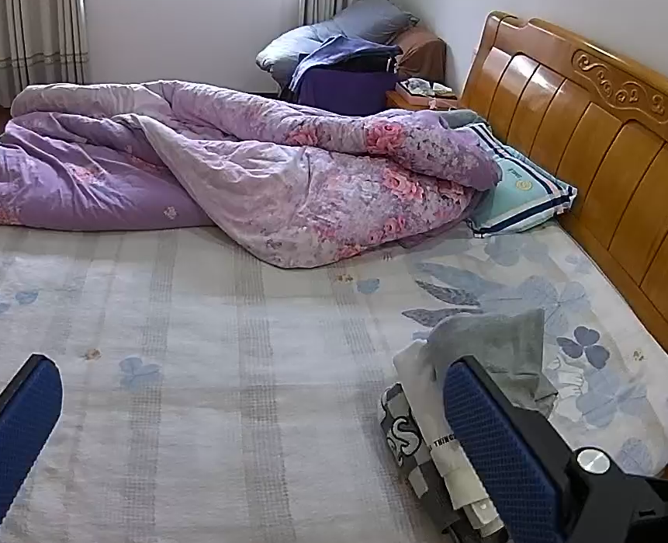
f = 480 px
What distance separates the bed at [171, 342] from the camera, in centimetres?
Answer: Maybe 98.0 centimetres.
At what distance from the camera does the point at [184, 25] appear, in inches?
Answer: The point at [184, 25] sits about 123.5 inches away.
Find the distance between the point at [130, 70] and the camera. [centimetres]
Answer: I'd say 319.0 centimetres.
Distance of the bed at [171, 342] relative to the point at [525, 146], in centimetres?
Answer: The distance is about 153.0 centimetres.
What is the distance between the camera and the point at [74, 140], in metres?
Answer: The camera is 1.431 metres from the point at [74, 140].
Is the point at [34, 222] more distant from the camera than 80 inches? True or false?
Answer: False
